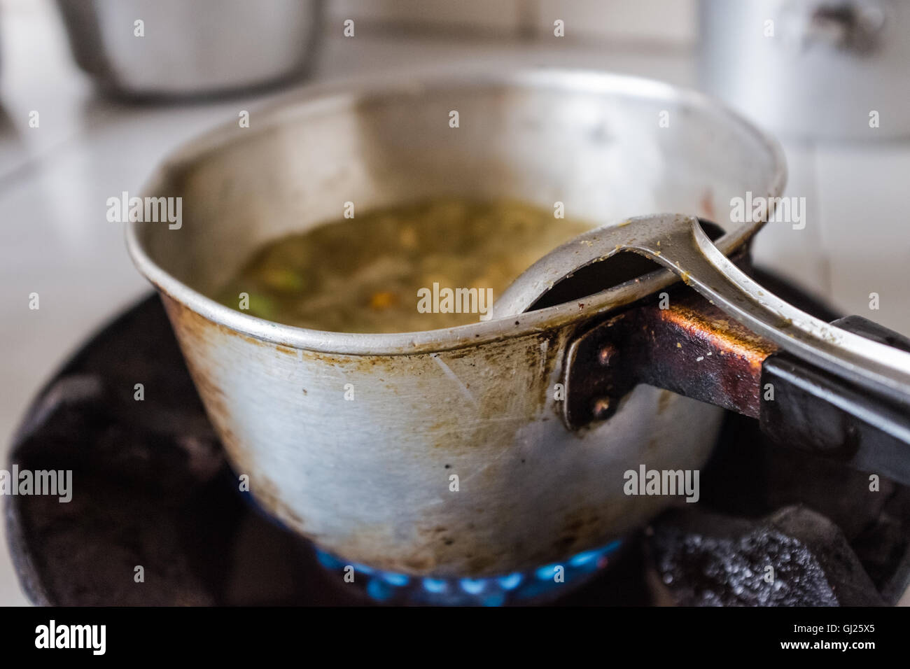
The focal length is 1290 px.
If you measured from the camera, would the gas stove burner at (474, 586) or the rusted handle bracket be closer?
The rusted handle bracket
